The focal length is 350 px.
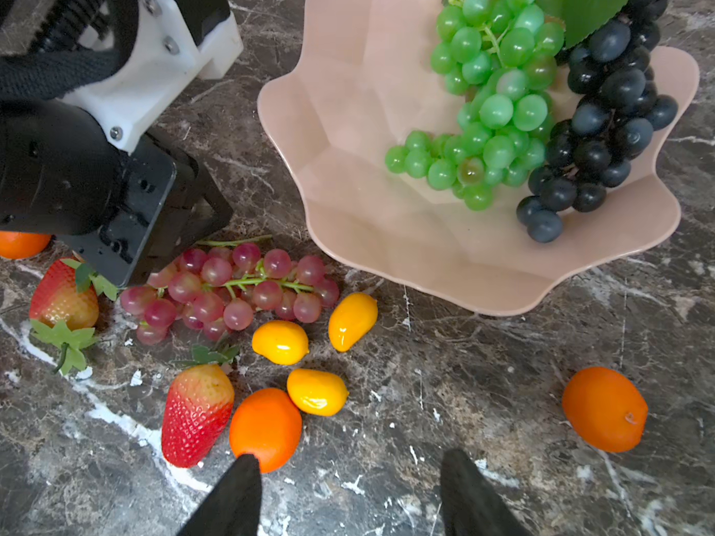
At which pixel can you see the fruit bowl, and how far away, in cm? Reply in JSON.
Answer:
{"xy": [355, 128], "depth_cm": 26.0}

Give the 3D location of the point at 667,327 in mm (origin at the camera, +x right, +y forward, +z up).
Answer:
(207, 234, -37)

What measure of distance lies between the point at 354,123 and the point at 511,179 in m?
0.116

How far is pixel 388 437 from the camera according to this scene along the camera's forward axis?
0.734 ft

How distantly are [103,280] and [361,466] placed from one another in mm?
215

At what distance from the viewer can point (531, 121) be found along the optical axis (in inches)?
8.01

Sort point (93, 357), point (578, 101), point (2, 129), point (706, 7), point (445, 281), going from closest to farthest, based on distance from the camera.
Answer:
point (2, 129) < point (445, 281) < point (578, 101) < point (93, 357) < point (706, 7)

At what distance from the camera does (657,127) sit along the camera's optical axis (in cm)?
20.1

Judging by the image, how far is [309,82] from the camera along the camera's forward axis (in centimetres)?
24.0

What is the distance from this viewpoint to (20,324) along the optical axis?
0.831 ft

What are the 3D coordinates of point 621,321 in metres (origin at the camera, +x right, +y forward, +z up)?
(0.178, 0.236, -0.034)

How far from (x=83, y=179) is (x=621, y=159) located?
27.5 centimetres

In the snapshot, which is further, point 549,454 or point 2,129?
point 549,454

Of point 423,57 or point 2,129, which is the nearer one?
point 2,129

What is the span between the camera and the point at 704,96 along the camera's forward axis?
27.7 cm

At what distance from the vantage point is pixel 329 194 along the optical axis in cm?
22.5

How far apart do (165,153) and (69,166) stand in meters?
0.037

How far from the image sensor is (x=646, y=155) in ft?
0.694
